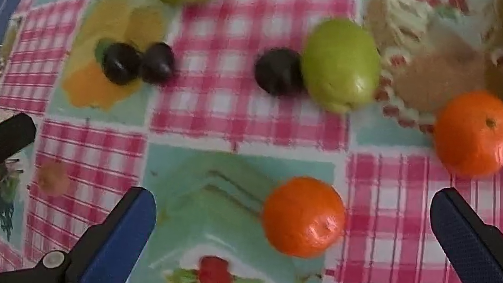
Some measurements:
The width of the green pear-shaped fruit located at (340, 61) is 4 centimeters.
The actual distance between the green pear-shaped fruit located at (340, 61) and the orange located at (305, 212) is close to 7 centimeters.
